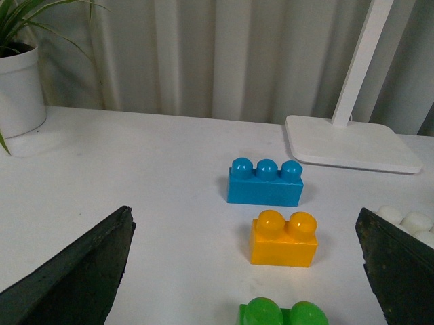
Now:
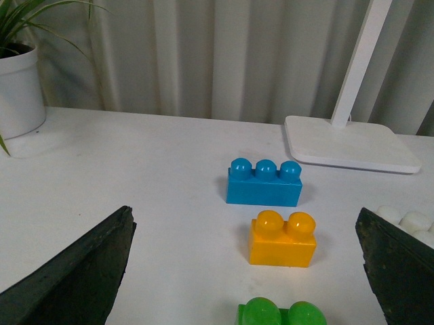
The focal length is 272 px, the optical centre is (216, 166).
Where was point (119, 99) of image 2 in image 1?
[120, 98]
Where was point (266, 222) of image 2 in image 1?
[267, 222]
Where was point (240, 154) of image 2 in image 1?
[241, 154]
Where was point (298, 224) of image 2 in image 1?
[299, 224]
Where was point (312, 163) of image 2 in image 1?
[313, 163]
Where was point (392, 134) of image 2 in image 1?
[394, 134]
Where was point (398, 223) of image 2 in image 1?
[399, 224]
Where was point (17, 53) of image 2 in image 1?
[17, 52]
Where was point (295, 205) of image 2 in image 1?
[296, 205]
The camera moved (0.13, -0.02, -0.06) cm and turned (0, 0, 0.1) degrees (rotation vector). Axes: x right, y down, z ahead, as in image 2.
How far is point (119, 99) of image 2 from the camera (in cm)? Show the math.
Same point in image 1: (120, 98)
Lens distortion: small
With the camera's turn undone = (120, 98) rotated by (0, 0, -0.1) degrees = (120, 98)
Parallax in x = 120 - 119 = 1 px, too small to triangulate
Estimated depth ≈ 66.5 cm
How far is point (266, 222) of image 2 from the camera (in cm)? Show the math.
Same point in image 1: (267, 222)
Lens distortion: small
With the camera's turn undone = (267, 222) rotated by (0, 0, -0.1) degrees = (267, 222)
Parallax in x = 267 - 266 = 1 px, too small to triangulate
Estimated depth ≈ 27.1 cm
